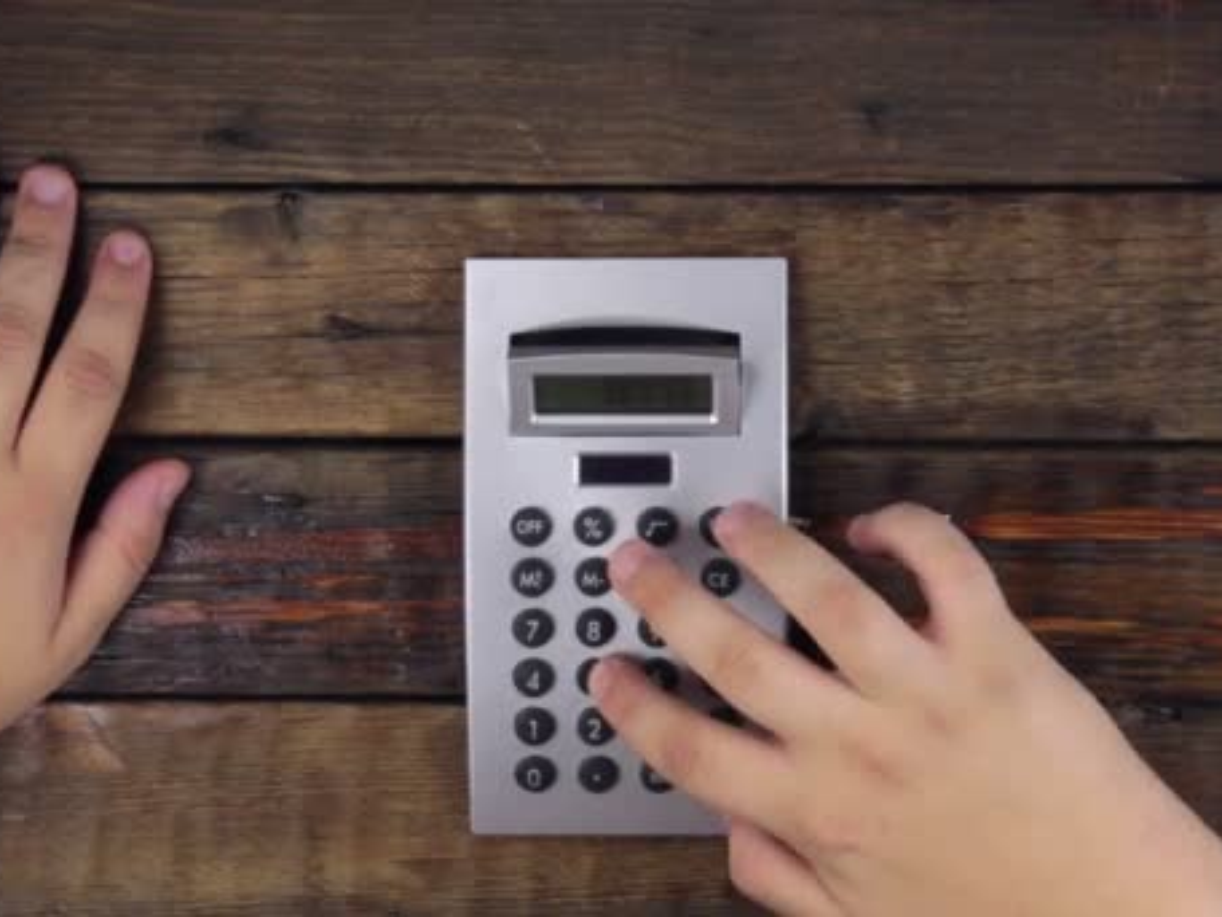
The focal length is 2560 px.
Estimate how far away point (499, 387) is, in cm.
69.5
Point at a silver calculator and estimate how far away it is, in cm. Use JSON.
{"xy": [588, 483], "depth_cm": 69.3}
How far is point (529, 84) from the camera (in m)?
0.70
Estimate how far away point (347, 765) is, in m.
0.72
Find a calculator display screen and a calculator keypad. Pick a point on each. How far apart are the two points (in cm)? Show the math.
Calculator display screen: pixel (623, 395), depth ≈ 68.7 cm
Calculator keypad: pixel (596, 639), depth ≈ 69.4 cm
Difference in the image plane ≈ 6.6 cm
Depth difference = 69.4 − 68.7 = 0.7 cm
Distance = √(difference in the image plane² + depth difference²) = √(6.6² + 0.7²) = 6.6 cm
